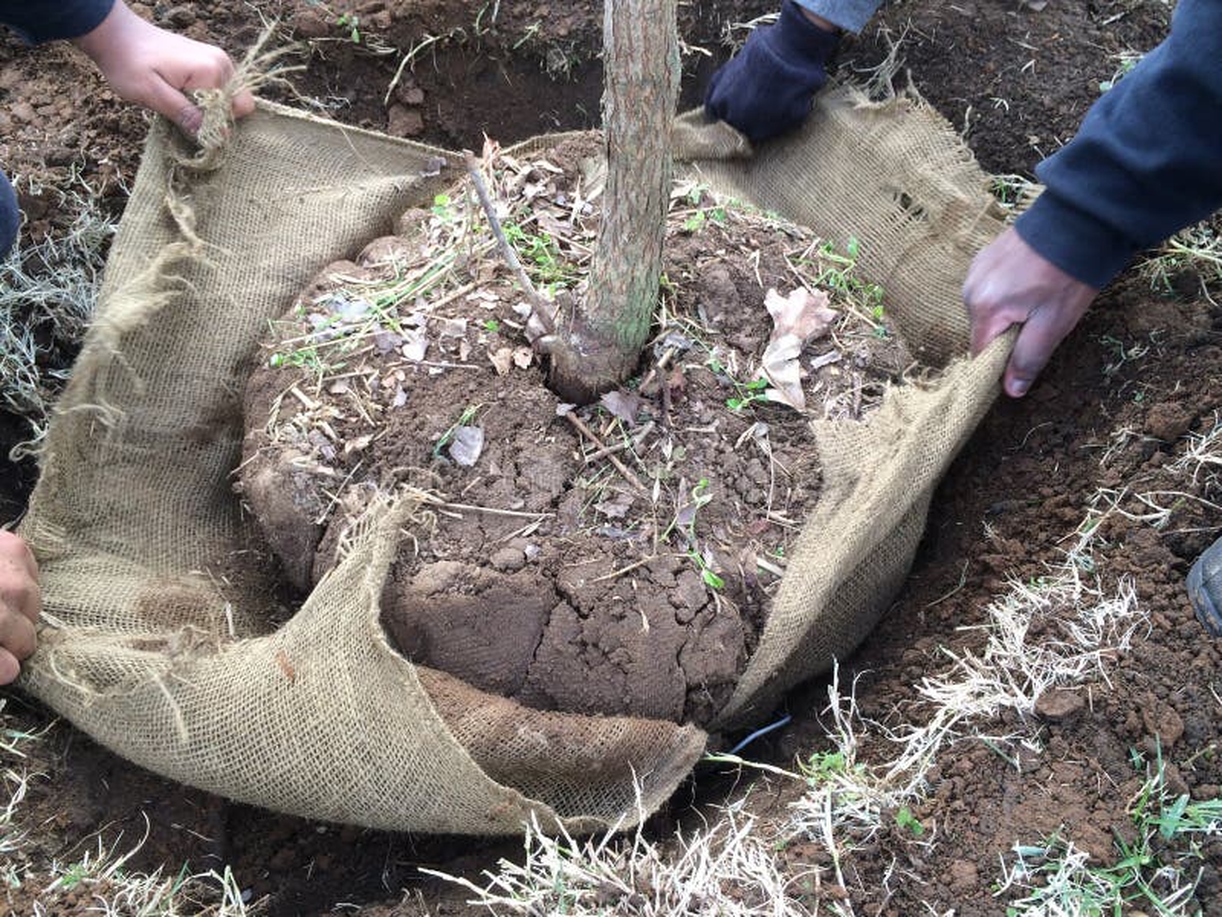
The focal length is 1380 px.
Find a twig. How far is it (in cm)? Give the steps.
Position in the image: (506, 246)
Edge pixels: (463, 153), (550, 333)
Size in pixels = sqrt((550 - 463)^2 + (333 - 153)^2) = 200 px
Physical size: about 14.0 cm
Distance from the camera = focal length * physical size / size in pixels = 1380 * 14.0 / 200 = 96.6 cm
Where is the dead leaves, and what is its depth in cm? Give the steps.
Position in the image: (792, 341)
Edge pixels: (779, 402), (804, 289)
Size in pixels = sqrt((804 - 779)^2 + (402 - 289)^2) = 116 px
Physical size: about 8.8 cm
Distance from the camera = focal length * physical size / size in pixels = 1380 * 8.8 / 116 = 104.7 cm
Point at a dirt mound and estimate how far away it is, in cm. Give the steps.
Position in the image: (552, 480)
Edge pixels: (245, 457), (877, 402)
Size in pixels = sqrt((877 - 245)^2 + (457 - 402)^2) = 634 px
Physical size: about 45.8 cm
Distance from the camera = focal length * physical size / size in pixels = 1380 * 45.8 / 634 = 99.7 cm
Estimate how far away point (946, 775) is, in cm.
88.5
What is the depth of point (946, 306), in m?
1.133
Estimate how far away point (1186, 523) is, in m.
0.942
